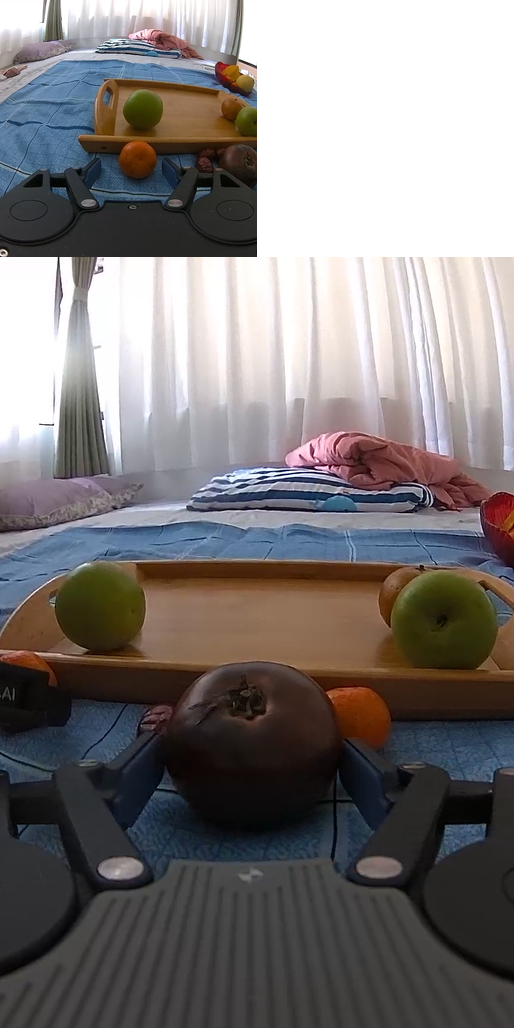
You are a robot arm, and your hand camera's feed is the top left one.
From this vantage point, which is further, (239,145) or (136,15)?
(136,15)

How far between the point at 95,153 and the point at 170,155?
99mm

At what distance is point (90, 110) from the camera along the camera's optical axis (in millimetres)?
272

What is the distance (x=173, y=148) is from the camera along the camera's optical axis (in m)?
0.186

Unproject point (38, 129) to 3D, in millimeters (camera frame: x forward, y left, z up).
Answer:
(217, 152, -3)

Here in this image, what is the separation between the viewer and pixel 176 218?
5.0cm

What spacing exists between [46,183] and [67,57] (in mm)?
1093

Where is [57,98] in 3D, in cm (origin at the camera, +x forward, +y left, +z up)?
(32.2, 17.3, 7.2)

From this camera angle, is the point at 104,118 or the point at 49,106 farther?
the point at 49,106

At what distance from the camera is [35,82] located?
412mm

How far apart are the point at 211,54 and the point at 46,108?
1.949 m

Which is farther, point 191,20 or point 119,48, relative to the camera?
point 191,20

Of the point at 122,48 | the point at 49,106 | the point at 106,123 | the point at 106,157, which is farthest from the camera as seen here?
the point at 122,48

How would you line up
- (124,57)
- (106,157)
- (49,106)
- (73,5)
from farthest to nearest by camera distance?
(73,5), (124,57), (49,106), (106,157)

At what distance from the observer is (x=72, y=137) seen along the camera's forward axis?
212mm

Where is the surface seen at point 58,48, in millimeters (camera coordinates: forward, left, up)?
(1188, 698, 791)

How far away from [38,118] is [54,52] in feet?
3.977

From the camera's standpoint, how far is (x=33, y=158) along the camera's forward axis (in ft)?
0.554

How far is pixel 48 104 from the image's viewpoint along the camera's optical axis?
29.7 centimetres

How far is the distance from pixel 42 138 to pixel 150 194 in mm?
173

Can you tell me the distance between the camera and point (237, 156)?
13.6 cm

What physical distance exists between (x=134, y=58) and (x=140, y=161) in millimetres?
921

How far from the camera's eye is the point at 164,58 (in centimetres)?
100.9
